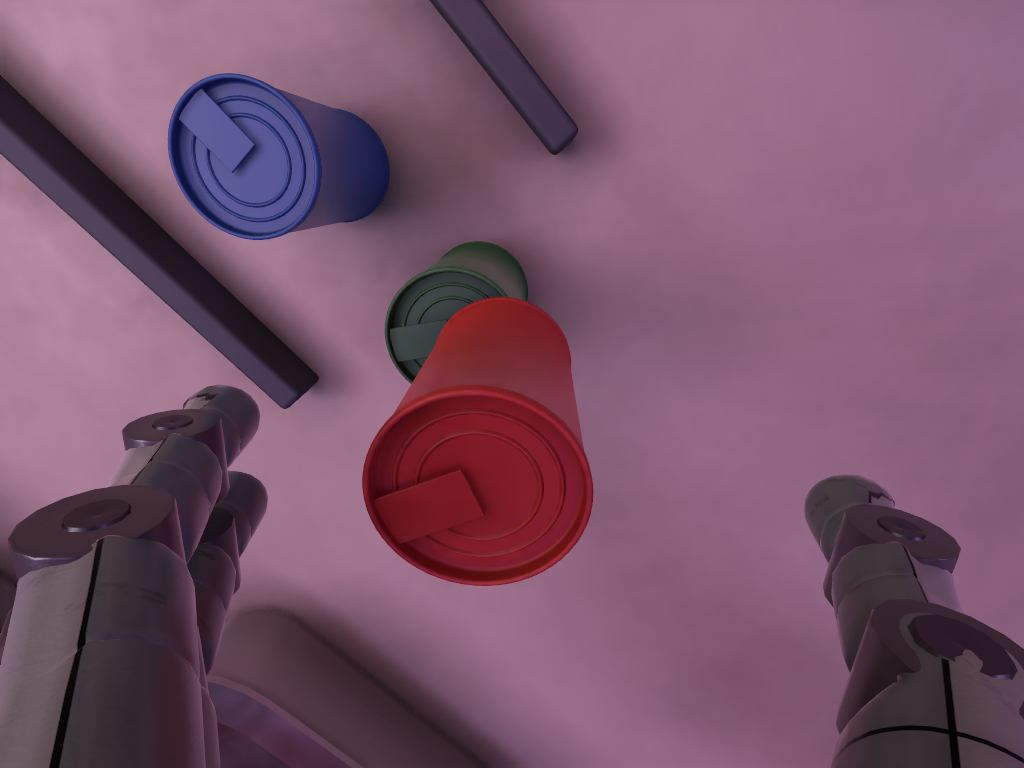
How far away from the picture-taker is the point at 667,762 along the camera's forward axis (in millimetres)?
414

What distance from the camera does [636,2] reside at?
23.0 centimetres

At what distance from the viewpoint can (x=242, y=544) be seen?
115 millimetres

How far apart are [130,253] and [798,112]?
332 millimetres

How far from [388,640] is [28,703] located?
0.38m

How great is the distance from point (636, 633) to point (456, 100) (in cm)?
35.6

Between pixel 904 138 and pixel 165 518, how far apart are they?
1.052 ft

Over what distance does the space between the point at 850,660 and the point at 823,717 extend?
41.0 cm

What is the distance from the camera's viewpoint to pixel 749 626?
358 mm

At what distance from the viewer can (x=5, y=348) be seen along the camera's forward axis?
1.023 feet

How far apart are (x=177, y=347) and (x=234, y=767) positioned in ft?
1.25

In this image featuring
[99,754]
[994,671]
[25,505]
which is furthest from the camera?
[25,505]

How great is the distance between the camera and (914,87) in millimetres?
236

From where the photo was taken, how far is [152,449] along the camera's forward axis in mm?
90

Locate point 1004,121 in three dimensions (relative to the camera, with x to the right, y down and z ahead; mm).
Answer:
(229, -122, 238)

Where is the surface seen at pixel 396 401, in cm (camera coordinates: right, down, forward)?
(-7.0, 1.1, 31.0)

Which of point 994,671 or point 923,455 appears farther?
point 923,455

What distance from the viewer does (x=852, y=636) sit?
81 mm

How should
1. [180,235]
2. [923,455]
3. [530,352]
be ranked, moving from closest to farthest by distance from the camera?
[530,352] < [180,235] < [923,455]

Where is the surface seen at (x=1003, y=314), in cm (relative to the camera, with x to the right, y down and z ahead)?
(25.9, -3.7, 27.0)

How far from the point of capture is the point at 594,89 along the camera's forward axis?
243 millimetres

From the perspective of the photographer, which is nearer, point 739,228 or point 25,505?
point 739,228

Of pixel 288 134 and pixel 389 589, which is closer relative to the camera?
pixel 288 134
